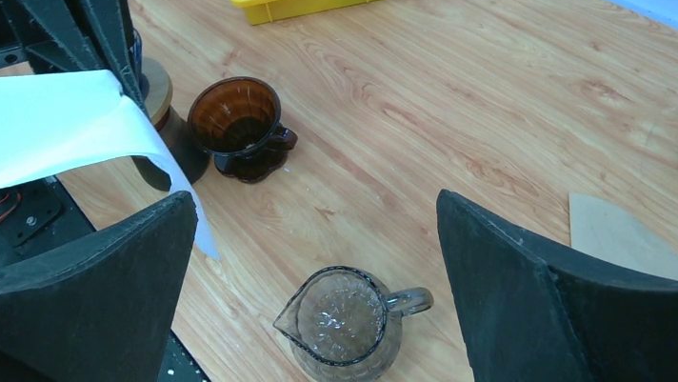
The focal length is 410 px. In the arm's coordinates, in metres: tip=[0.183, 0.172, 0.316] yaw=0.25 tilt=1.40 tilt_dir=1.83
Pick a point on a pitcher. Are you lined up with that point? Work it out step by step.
Pitcher: at (339, 320)
Spot straight below the gripper: (335, 304)
Offset right in the picture ≈ 0.003 m
Offset up in the picture ≈ -0.012 m
Picture right, in the arm's axes = (cos(yaw), sin(yaw)) = (cos(0.25), sin(0.25)) = (0.969, 0.247)
Picture up, in the arm's axes = (-sin(yaw), cos(yaw)) = (-0.247, 0.969)
Move = offset right × picture right + offset up × picture up = 0.003 × (0.969, 0.247) + (-0.012) × (-0.247, 0.969) = (0.006, -0.011) m
Target = tip + move = (0.183, 0.172) + (0.006, -0.011) = (0.189, 0.161) m
Distance to move = √(0.006² + (-0.011)²) = 0.013 m
Lined up (within 0.02 m)? 0.013 < 0.02, so yes
